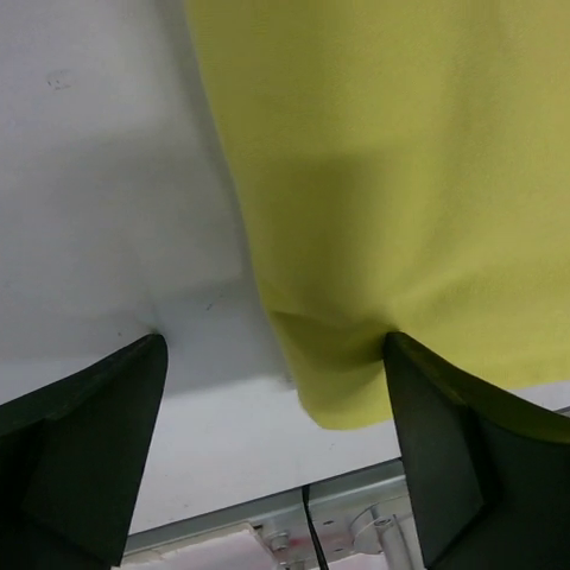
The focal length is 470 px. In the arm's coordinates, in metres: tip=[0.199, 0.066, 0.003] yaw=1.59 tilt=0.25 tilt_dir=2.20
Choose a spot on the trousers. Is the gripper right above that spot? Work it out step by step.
Trousers: at (443, 178)
Spot straight below the gripper: (272, 337)
Offset right in the picture ≈ 0.044 m
Offset up in the picture ≈ 0.055 m
Picture right, in the arm's axes = (cos(yaw), sin(yaw)) = (cos(1.59), sin(1.59)) = (-0.019, 1.000)
Picture up, in the arm's axes = (-sin(yaw), cos(yaw)) = (-1.000, -0.019)
Move = offset right × picture right + offset up × picture up = 0.044 × (-0.019, 1.000) + 0.055 × (-1.000, -0.019) = (-0.056, 0.043) m
Goal = tip + move = (0.199, 0.066) + (-0.056, 0.043) = (0.143, 0.109) m
Distance to move = √((-0.056)² + 0.043²) = 0.071 m
Lined up (within 0.02 m)? 0.071 ≥ 0.02, so no
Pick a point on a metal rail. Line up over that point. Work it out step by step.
Metal rail: at (360, 523)
Spot straight below the gripper: (272, 337)
Offset right in the picture ≈ 0.044 m
Offset up in the picture ≈ -0.168 m
Picture right, in the arm's axes = (cos(yaw), sin(yaw)) = (cos(1.59), sin(1.59)) = (-0.019, 1.000)
Picture up, in the arm's axes = (-sin(yaw), cos(yaw)) = (-1.000, -0.019)
Move = offset right × picture right + offset up × picture up = 0.044 × (-0.019, 1.000) + (-0.168) × (-1.000, -0.019) = (0.167, 0.047) m
Goal = tip + move = (0.199, 0.066) + (0.167, 0.047) = (0.366, 0.113) m
Distance to move = √(0.167² + 0.047²) = 0.173 m
Lined up already (within 0.02 m)? 0.173 ≥ 0.02, so no
